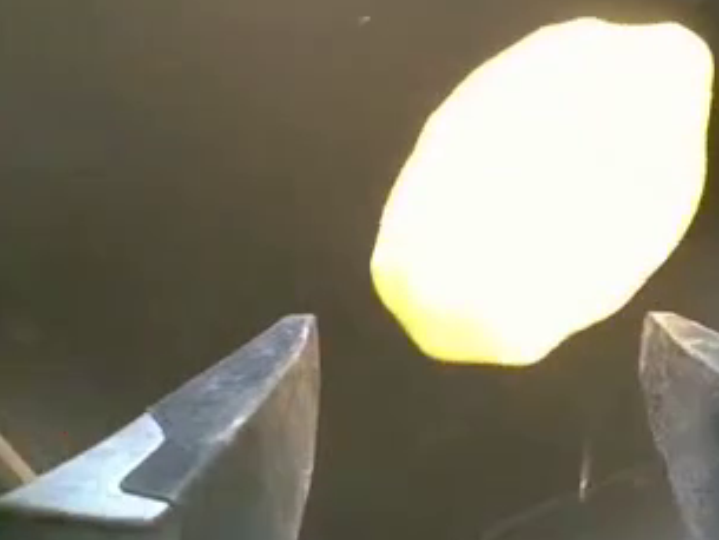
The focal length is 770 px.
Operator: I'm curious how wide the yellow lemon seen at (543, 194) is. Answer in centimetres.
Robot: 5.1 centimetres.
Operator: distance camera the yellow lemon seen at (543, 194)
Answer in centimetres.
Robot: 13.0 centimetres.
